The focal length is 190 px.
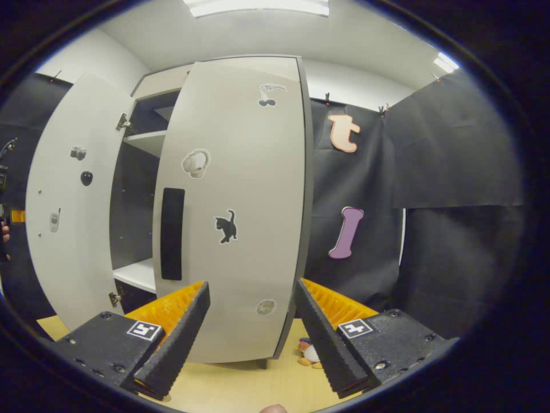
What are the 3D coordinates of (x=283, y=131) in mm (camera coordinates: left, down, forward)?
(-23, -173, 346)

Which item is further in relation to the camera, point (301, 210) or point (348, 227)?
point (348, 227)

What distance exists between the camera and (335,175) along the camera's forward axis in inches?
37.45

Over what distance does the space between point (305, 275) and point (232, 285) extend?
76.8 centimetres

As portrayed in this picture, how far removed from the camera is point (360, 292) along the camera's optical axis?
967 millimetres

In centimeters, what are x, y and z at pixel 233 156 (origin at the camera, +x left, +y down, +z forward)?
(7.4, -10.5, 31.8)

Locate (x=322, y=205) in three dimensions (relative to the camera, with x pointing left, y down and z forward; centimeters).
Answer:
(-25.4, -0.6, 95.9)

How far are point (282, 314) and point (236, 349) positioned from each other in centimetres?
16.6

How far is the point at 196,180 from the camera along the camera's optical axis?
0.298 metres

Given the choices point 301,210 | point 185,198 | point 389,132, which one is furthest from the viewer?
point 389,132

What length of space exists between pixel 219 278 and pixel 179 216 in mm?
149

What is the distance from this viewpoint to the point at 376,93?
37.94 inches

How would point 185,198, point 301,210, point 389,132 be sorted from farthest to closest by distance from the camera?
point 389,132, point 301,210, point 185,198

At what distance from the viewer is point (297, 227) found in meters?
0.346

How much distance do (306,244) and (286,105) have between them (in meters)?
0.338

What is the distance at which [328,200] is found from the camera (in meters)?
0.958

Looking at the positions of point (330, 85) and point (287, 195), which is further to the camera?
point (330, 85)

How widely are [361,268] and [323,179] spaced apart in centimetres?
64.0

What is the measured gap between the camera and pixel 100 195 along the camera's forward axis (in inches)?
11.13

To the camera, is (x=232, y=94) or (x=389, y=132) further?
(x=389, y=132)

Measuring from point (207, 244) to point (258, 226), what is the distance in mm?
97

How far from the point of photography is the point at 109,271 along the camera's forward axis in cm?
30.9

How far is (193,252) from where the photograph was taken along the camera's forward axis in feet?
0.958
